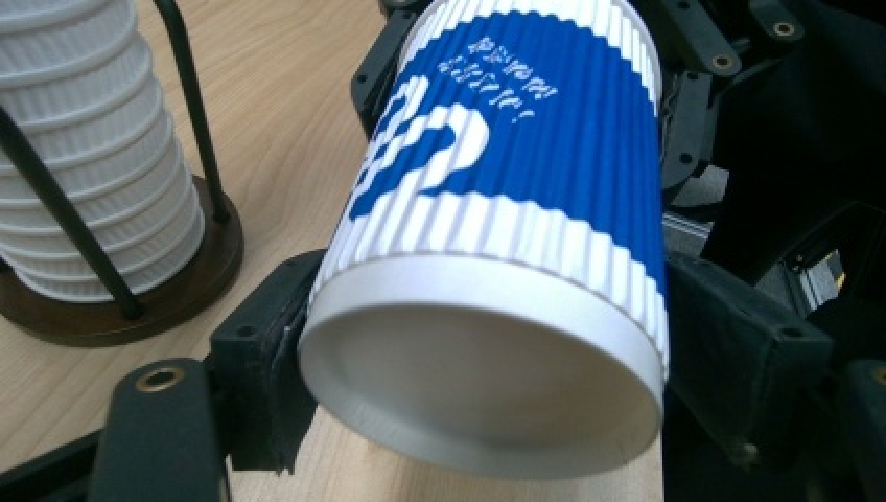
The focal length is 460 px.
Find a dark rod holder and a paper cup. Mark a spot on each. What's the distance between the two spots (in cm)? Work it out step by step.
Dark rod holder: pixel (13, 141), depth ≈ 12.5 cm
Paper cup: pixel (483, 346), depth ≈ 5.9 cm
Offset in the image plane ≈ 13.2 cm
Depth offset = 12.5 - 5.9 = 6.6 cm
Distance = √(offset in the image plane² + depth offset²) = √(13.2² + 6.6²) = 14.8 cm
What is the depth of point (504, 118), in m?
0.068
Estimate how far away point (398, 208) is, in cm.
6.3
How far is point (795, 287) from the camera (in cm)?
122.0
